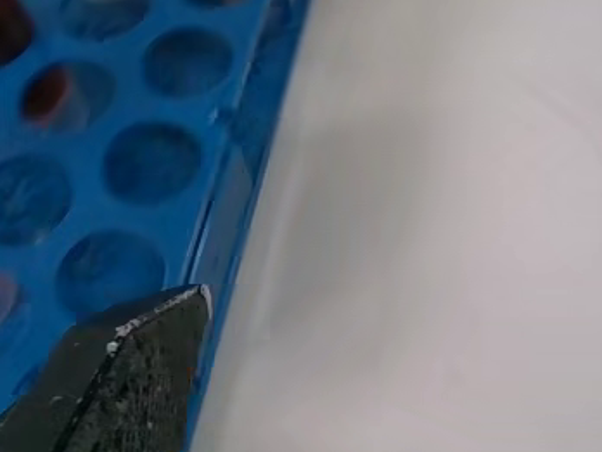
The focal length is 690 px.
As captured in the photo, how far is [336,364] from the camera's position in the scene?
20.5cm

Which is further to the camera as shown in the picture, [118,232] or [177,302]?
[118,232]

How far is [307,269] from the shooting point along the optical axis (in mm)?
221

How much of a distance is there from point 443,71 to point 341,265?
84mm

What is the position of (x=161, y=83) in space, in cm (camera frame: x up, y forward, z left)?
(4.2, 21.0, 4.1)

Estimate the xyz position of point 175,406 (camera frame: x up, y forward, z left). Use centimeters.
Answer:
(-2.3, 8.7, 1.6)

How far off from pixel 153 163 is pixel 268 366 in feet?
0.225

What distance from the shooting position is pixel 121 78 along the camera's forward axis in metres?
0.205

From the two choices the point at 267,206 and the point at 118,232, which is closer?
the point at 118,232

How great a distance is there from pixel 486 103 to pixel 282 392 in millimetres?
123

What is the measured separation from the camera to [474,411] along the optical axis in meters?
0.193

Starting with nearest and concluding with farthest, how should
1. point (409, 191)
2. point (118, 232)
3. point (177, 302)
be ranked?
point (177, 302)
point (118, 232)
point (409, 191)

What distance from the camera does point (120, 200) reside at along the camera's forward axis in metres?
0.189

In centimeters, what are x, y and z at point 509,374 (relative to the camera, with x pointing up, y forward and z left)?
(-4.4, 19.6, -6.2)

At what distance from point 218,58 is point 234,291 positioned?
72 mm

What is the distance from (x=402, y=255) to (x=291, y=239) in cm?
3.7

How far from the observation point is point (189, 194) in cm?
18.7

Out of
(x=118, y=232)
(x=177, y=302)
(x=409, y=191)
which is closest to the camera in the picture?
(x=177, y=302)

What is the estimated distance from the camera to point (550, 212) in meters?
0.217

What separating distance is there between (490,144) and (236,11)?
0.094 m

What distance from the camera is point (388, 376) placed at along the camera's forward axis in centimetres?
20.1

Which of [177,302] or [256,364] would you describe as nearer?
[177,302]

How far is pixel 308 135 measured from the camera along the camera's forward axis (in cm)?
24.3
